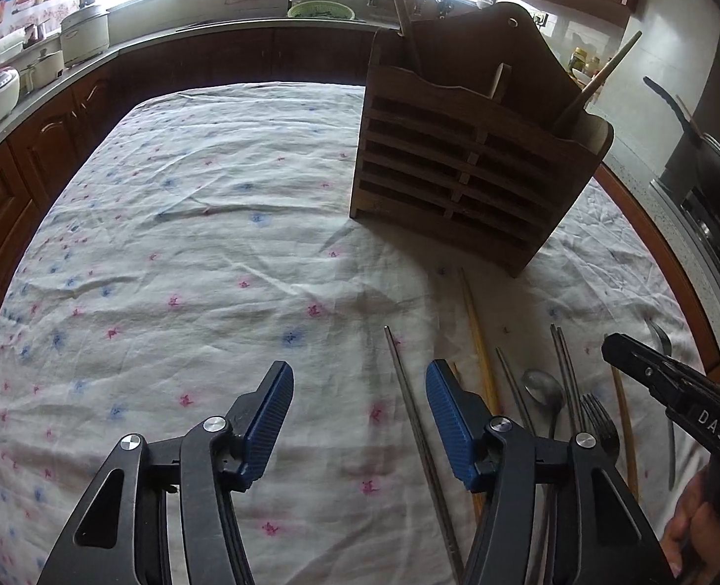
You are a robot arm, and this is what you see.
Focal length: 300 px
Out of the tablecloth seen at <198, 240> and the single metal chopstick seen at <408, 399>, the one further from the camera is the tablecloth.
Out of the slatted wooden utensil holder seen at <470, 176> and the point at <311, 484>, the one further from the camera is the slatted wooden utensil holder seen at <470, 176>.
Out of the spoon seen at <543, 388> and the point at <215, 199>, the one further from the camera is the point at <215, 199>.
